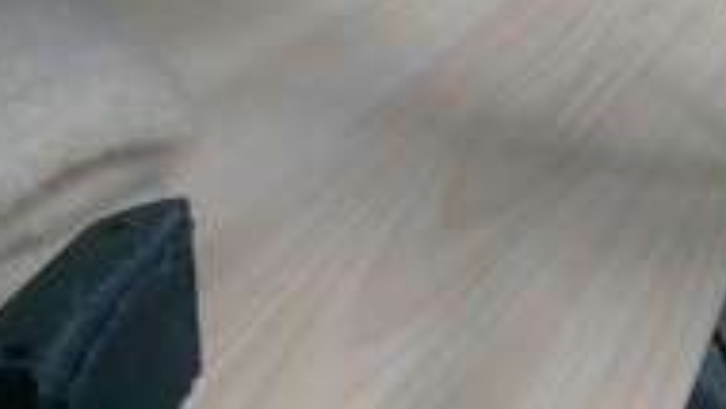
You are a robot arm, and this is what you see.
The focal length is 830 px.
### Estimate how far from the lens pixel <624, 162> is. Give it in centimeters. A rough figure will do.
Around 24 centimeters.

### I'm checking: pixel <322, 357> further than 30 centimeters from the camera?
no

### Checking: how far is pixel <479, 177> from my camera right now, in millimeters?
I'd say 217 millimeters.

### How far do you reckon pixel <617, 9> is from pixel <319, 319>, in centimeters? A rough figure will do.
About 19 centimeters, straight-line.

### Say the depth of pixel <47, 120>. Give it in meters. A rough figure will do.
That's 0.16 meters.

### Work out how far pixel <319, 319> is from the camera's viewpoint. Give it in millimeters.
It's roughly 173 millimeters from the lens.

